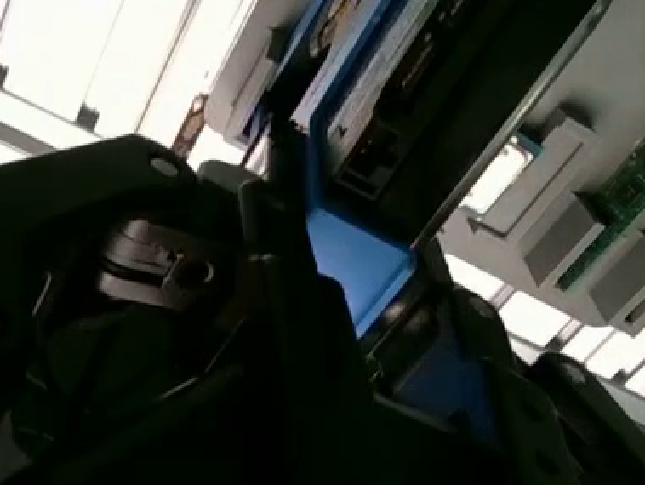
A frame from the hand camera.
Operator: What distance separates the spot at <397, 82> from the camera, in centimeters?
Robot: Around 12.2 cm.
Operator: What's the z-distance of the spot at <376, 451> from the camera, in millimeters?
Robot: Its depth is about 74 mm.
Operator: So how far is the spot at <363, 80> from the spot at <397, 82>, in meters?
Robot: Roughly 0.013 m.
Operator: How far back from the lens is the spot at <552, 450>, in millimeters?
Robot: I'd say 92 mm.
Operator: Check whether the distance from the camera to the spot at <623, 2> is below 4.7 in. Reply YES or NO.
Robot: NO
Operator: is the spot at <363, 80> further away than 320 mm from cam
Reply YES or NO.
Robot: NO
